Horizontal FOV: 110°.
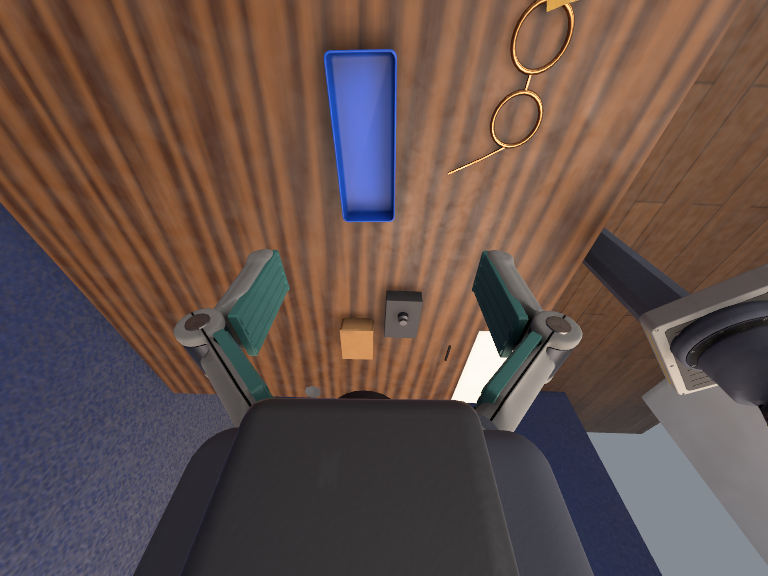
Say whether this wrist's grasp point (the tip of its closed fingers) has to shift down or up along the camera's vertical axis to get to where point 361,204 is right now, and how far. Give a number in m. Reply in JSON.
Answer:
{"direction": "up", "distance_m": 0.158}

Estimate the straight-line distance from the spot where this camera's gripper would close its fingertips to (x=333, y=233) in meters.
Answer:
0.474

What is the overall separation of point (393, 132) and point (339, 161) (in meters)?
0.103

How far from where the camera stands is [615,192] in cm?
51.9

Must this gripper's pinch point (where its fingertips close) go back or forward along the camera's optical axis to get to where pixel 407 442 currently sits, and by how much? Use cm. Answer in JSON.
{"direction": "back", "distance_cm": 10.4}

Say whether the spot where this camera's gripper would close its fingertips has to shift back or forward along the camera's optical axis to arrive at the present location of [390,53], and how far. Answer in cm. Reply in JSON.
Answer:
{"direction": "forward", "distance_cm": 25.2}

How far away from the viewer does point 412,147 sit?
0.473 meters

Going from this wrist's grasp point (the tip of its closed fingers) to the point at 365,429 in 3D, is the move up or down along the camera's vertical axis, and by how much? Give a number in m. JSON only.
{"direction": "down", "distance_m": 0.027}

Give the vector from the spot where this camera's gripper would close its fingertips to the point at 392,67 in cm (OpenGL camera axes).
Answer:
(1.5, 31.8, -26.4)

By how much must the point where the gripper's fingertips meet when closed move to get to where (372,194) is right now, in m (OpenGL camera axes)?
(-0.021, 0.173, -0.389)

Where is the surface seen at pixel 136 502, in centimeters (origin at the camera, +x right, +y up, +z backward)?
(-88.4, -76.7, -96.1)

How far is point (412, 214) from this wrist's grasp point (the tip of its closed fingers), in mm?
445

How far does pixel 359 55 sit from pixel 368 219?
9.60 inches

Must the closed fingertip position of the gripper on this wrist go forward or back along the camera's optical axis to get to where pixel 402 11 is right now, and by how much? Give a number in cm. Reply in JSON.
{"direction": "forward", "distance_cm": 22.9}

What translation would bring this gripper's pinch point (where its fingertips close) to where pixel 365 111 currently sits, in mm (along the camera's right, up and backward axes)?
(-28, 277, -301)

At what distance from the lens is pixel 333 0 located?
0.359 m

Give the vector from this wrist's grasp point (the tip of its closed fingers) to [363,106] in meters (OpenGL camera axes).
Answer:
(-0.031, 0.282, -0.296)

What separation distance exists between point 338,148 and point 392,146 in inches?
3.67

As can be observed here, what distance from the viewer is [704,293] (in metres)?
0.382

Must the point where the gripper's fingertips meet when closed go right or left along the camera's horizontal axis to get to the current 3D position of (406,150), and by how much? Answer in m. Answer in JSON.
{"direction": "right", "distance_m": 0.042}
